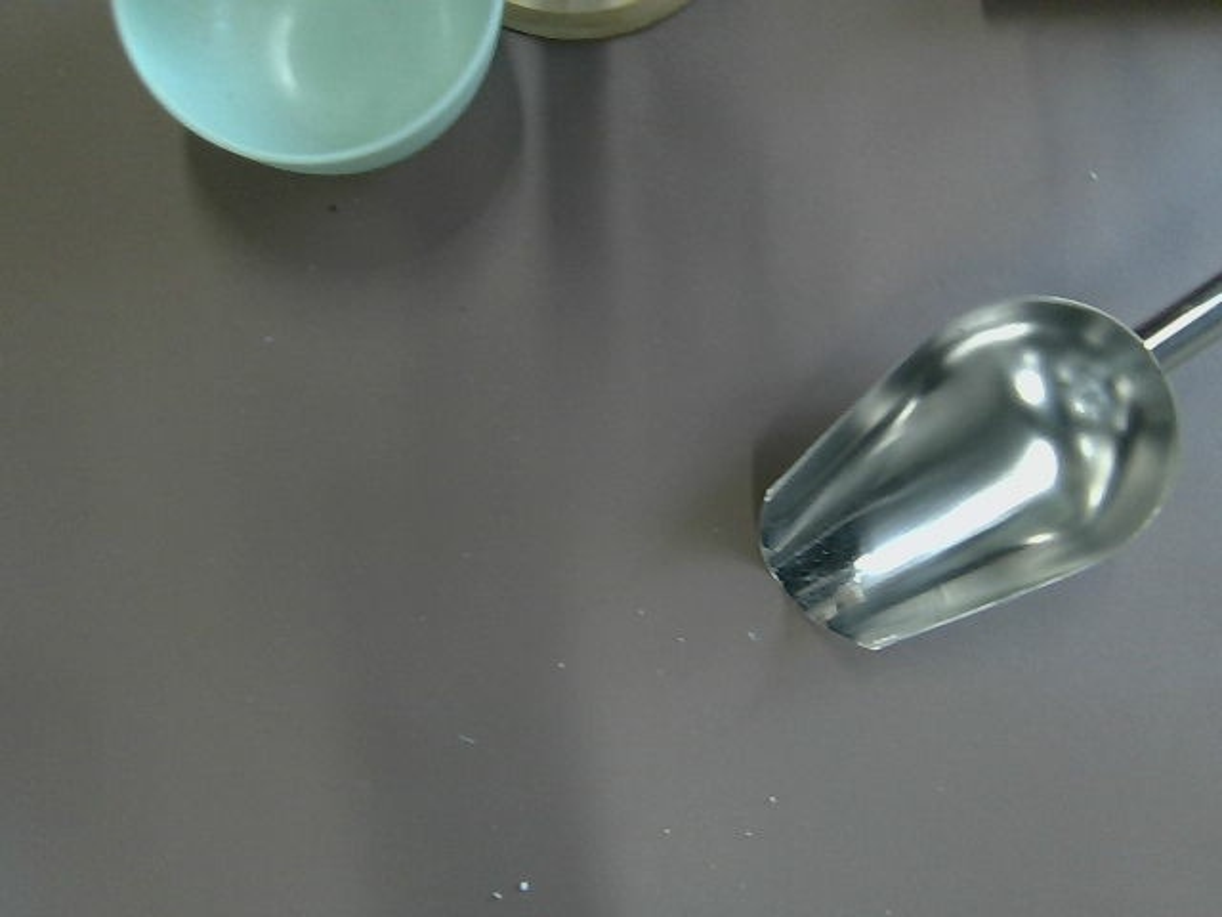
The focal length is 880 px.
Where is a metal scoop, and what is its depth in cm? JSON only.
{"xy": [1012, 453], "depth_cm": 31.7}
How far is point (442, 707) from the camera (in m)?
0.345
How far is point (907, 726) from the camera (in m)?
0.341
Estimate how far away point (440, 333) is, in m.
0.349
